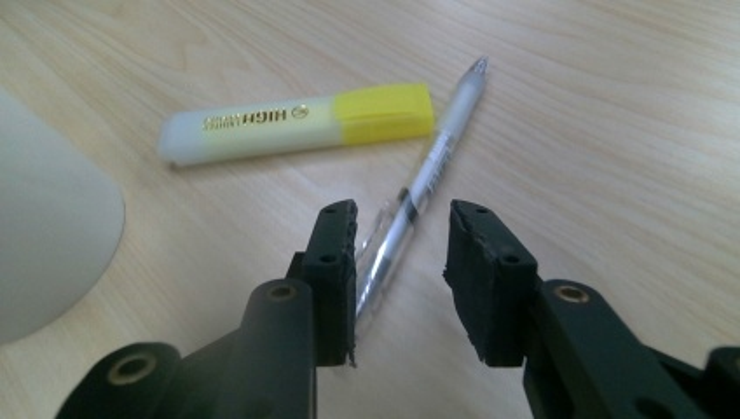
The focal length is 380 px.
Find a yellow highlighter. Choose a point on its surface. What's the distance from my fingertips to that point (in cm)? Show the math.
Where the fingertips would meet: pixel (399, 231), depth ~ 11.2 cm
Yellow highlighter: pixel (376, 114), depth ~ 15.8 cm
Ahead = object depth - fingertip depth = 15.8 - 11.2 = 4.6 cm
Right of the fingertips ~ -0.6 cm
Down from the fingertips ~ -4.6 cm
Total distance = sqrt(ahead**2 + right**2 + down**2) = sqrt(4.6**2 + (-0.6)**2 + (-4.6)**2) = 6.5 cm
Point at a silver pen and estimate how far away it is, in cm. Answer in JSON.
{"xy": [381, 248], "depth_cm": 13.4}
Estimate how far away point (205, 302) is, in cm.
14.0
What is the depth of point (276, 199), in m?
0.16
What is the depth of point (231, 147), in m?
0.16
